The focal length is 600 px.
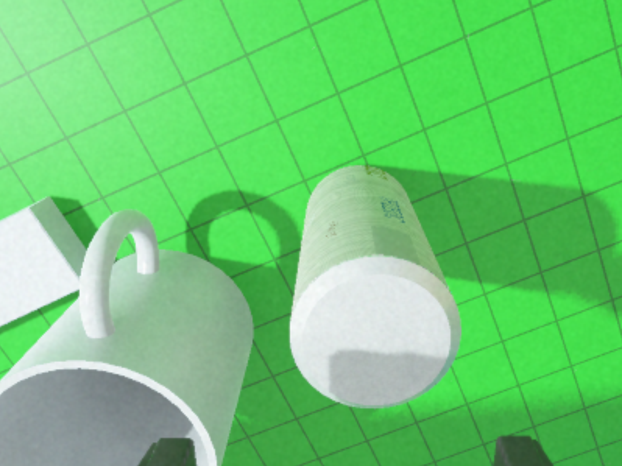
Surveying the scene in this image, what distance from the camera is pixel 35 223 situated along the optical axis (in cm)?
28.8

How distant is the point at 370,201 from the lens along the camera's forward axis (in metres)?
0.23

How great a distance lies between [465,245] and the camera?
307mm

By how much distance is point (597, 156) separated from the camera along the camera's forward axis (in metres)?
0.29

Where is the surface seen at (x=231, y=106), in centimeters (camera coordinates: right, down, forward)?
(-3.7, -5.9, 29.0)

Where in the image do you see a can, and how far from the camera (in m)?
[370, 295], 0.172 m

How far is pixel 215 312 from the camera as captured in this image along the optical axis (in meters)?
0.28

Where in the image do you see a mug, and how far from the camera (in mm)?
[105,415], 306 mm

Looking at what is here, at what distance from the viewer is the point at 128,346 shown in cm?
22.1

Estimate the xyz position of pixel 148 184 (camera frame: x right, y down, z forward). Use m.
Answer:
(-0.080, -0.023, 0.303)

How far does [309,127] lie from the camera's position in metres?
0.29

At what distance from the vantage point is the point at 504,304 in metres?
0.32
